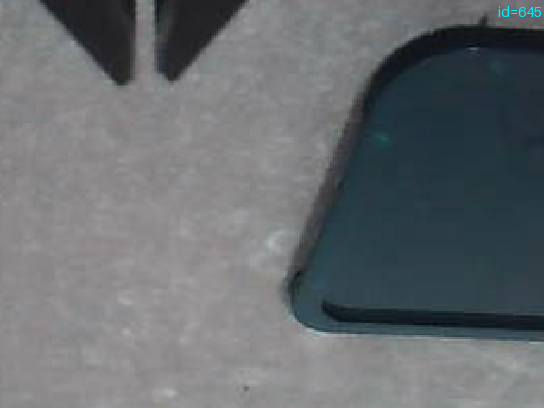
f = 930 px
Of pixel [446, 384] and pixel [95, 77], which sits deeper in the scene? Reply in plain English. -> Pixel [446, 384] is further away.
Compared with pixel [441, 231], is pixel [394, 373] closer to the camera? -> no
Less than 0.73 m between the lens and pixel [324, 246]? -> yes
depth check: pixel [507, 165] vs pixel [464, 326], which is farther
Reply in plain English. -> Pixel [464, 326], by depth.
